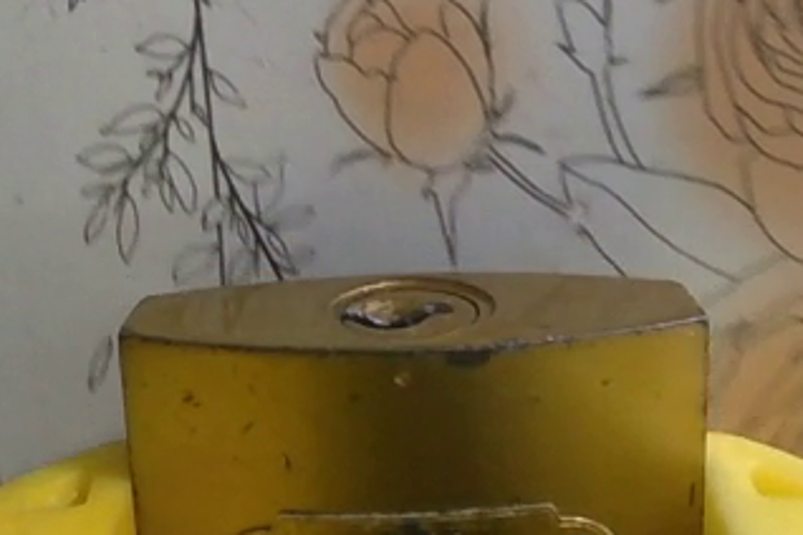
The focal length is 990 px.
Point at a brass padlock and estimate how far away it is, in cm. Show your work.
Position in the image: (420, 488)
Edge pixels: (135, 507), (700, 507)
Size in pixels = 700 - 135 = 565 px
Real size ~ 4.6 cm
Distance from the camera = focal length * real size / size in pixels = 990 * 4.6 / 565 = 8.1 cm
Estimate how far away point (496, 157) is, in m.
0.095
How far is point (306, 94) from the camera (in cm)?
9.6
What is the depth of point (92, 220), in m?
0.100
